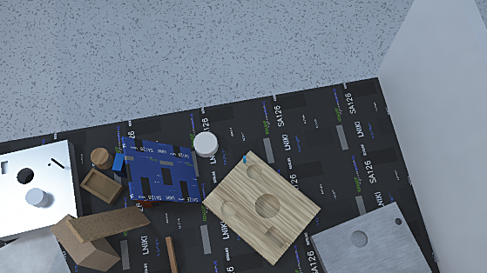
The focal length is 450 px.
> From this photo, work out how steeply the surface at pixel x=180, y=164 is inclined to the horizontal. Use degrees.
51
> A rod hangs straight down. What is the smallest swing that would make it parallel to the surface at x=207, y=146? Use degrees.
89
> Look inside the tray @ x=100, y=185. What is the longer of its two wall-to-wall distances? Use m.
0.063
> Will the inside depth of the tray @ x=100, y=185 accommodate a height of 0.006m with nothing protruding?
Yes
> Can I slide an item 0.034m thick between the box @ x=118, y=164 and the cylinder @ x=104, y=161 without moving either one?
No
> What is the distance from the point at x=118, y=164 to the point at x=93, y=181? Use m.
0.079
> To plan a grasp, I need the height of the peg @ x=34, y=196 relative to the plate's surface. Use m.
0.024
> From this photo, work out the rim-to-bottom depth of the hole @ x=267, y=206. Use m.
0.016
